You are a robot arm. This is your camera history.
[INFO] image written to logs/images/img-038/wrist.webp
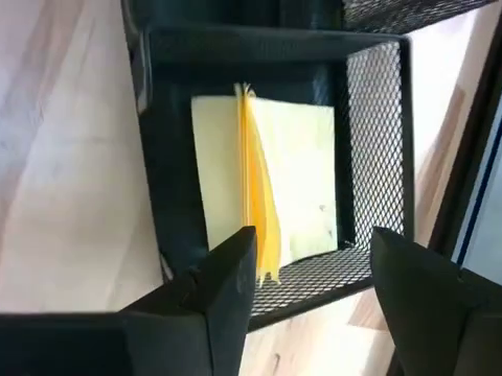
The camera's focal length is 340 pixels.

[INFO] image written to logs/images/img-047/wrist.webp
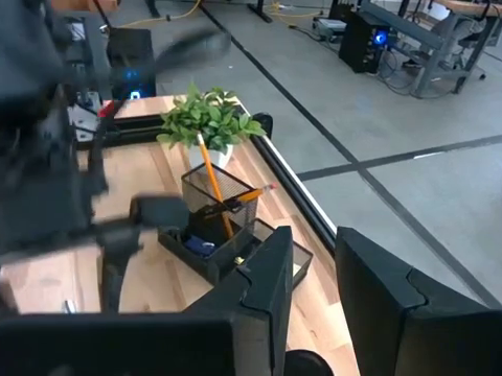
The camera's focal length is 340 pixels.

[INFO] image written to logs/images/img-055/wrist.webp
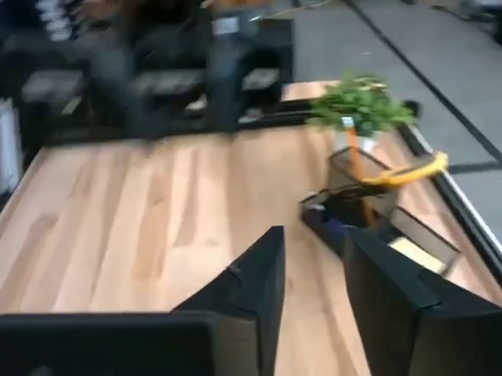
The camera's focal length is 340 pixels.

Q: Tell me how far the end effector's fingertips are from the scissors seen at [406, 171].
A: Distance is 33.3 centimetres.
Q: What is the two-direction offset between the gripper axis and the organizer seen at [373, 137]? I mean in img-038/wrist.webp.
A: Move 3.1 centimetres to the right and 1.9 centimetres up to align with the organizer seen at [373, 137].
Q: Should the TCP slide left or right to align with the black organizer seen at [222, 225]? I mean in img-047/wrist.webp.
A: Left.
